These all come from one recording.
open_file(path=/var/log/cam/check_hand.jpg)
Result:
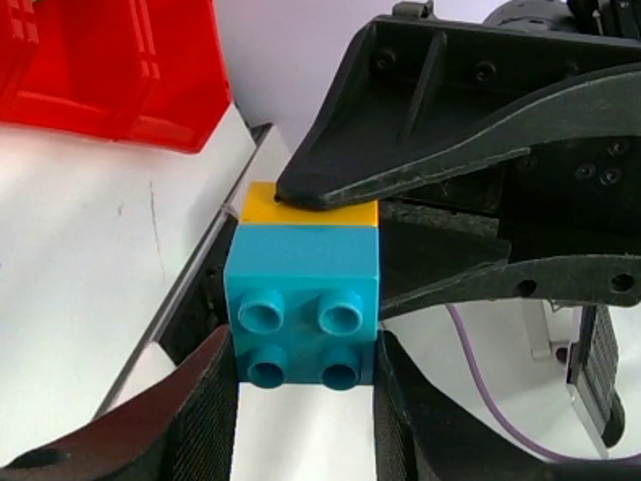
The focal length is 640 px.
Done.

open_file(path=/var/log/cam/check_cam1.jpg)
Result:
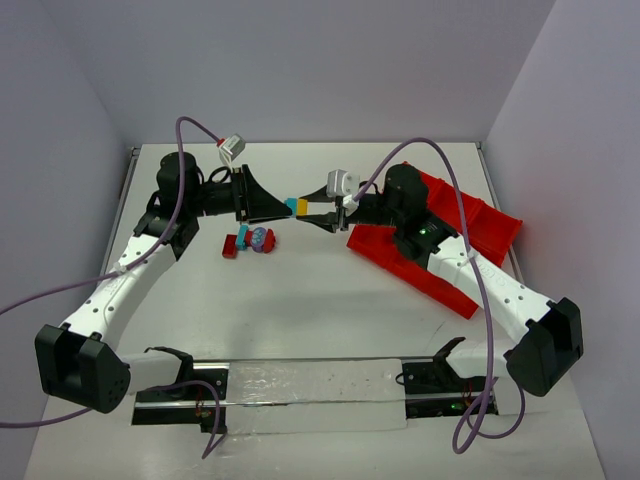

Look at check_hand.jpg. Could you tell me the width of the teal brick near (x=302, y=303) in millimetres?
roughly 30 millimetres
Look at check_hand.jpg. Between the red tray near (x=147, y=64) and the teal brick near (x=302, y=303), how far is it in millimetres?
roughly 446 millimetres
